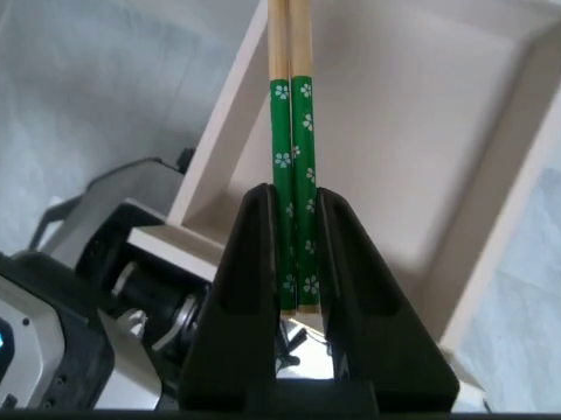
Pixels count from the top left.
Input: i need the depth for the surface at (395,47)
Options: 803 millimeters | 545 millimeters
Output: 545 millimeters
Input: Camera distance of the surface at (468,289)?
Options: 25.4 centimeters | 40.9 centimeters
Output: 40.9 centimeters
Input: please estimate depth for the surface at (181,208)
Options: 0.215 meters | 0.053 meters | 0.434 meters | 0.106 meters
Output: 0.434 meters
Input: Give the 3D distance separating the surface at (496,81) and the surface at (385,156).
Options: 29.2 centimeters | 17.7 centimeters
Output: 17.7 centimeters
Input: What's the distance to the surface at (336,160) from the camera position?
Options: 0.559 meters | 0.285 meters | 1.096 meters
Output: 0.559 meters
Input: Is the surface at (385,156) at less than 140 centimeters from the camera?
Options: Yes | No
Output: Yes
